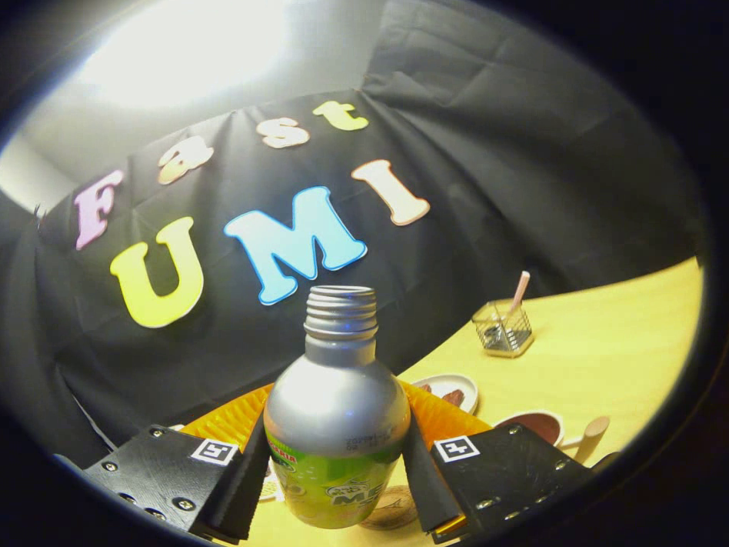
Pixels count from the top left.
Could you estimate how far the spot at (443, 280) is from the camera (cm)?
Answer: 74.9 cm.
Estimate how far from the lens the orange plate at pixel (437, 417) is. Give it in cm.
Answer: 9.4 cm.
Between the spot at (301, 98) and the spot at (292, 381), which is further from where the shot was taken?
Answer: The spot at (301, 98).
